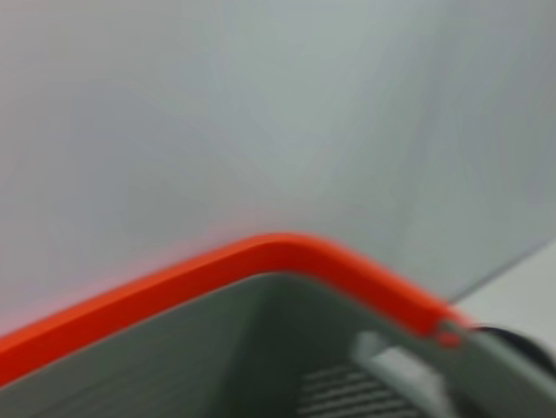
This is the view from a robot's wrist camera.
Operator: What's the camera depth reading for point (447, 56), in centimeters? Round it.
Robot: roughly 51 centimetres
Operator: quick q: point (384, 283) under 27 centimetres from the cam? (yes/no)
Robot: no
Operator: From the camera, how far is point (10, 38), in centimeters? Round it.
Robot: roughly 31 centimetres
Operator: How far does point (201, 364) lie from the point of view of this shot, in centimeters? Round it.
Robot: roughly 47 centimetres
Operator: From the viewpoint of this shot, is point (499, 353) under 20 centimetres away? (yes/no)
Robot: no
